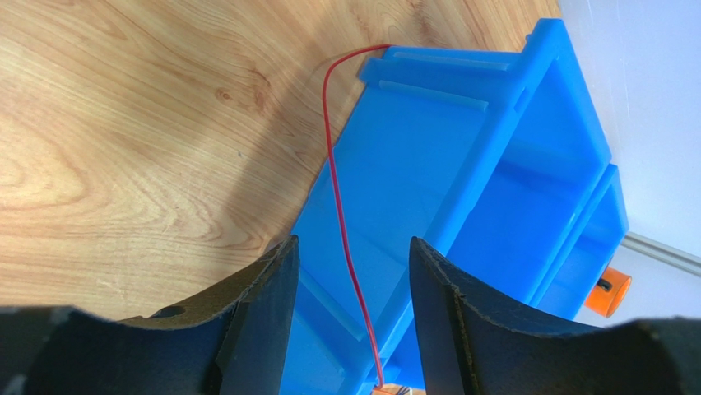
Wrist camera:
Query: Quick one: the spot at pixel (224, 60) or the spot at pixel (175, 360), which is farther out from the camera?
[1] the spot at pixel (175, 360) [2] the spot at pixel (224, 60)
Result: 2
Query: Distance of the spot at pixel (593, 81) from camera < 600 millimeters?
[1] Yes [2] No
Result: 1
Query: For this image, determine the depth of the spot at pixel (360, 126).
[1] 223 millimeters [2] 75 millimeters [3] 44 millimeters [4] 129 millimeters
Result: 1
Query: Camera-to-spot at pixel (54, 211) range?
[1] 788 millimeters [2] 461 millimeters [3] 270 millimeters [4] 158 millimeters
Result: 4
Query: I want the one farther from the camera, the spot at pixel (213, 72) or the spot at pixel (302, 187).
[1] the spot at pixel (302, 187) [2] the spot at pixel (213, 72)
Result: 1
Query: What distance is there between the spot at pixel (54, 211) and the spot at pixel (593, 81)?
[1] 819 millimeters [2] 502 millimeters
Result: 2
